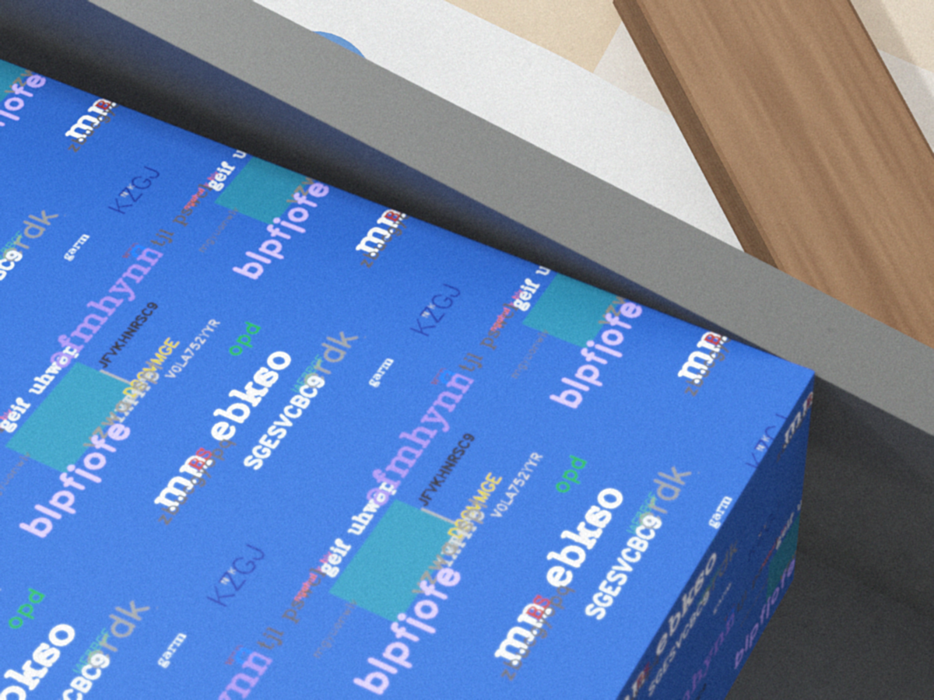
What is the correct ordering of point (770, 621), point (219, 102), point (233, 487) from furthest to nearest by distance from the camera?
point (770, 621) > point (219, 102) > point (233, 487)

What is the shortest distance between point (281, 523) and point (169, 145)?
78 millimetres

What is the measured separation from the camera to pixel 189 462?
1.124 ft

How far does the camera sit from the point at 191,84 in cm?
37.7

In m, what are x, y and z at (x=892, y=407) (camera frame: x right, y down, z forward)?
(0.061, 0.008, 0.349)

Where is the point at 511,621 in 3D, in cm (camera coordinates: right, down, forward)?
(0.6, 3.6, 32.3)

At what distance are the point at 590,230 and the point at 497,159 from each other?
17 millimetres

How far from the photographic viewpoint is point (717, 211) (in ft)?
1.738

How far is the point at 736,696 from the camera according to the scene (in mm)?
508

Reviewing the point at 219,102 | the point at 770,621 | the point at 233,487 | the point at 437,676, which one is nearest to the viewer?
the point at 437,676

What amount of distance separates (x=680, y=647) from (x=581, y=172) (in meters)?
0.071

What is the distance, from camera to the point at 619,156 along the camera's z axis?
1.745ft

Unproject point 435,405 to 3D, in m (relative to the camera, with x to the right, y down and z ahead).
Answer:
(-0.005, 0.008, 0.348)

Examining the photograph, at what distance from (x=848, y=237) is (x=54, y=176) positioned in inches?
7.45

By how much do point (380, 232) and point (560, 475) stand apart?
0.179 ft

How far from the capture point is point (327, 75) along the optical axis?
0.357 meters

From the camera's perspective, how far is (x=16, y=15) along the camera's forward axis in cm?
39.5

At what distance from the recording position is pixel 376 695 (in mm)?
316

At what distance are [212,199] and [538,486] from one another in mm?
76

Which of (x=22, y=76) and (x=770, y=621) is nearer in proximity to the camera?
(x=22, y=76)

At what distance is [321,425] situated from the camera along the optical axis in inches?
13.62

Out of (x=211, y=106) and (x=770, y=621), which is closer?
(x=211, y=106)
